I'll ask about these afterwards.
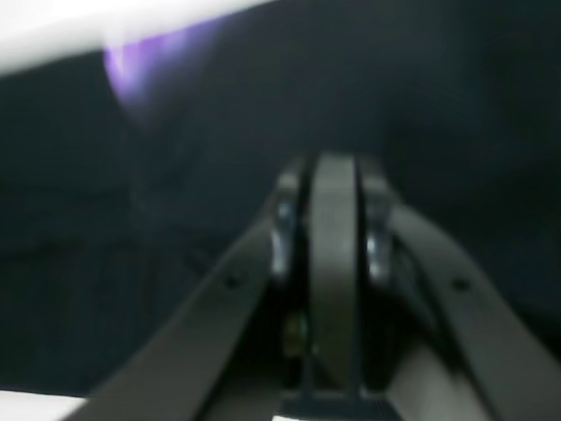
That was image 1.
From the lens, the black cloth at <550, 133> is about 19.7 centimetres away.
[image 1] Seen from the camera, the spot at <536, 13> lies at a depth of 20.2 centimetres.
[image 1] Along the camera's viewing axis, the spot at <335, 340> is 9.4 centimetres out.
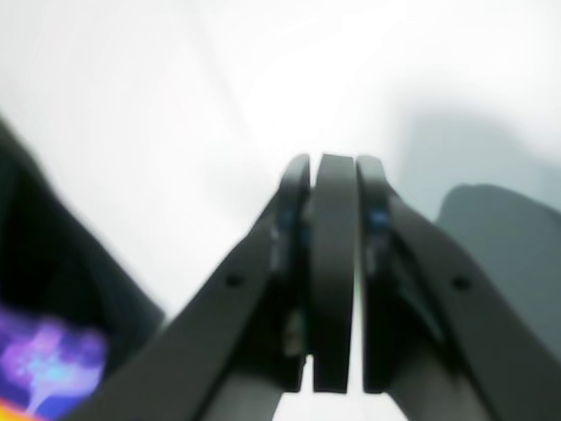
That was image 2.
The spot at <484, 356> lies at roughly 6.6 centimetres from the camera.
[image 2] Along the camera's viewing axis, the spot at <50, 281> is 26.7 centimetres out.
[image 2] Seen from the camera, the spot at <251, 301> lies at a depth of 8.0 centimetres.
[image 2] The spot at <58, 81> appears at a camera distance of 26.0 centimetres.
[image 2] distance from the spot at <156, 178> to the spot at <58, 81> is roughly 7.2 centimetres
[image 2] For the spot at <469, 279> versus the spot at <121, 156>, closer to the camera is the spot at <469, 279>.
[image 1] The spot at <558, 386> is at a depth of 6.1 centimetres.
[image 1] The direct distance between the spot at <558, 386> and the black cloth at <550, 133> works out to 16.1 centimetres.
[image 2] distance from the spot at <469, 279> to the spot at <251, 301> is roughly 3.4 centimetres
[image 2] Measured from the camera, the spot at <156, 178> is 23.1 centimetres away.
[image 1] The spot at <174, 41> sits 24.9 centimetres from the camera.
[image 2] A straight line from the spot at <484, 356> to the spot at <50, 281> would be 24.1 centimetres long.
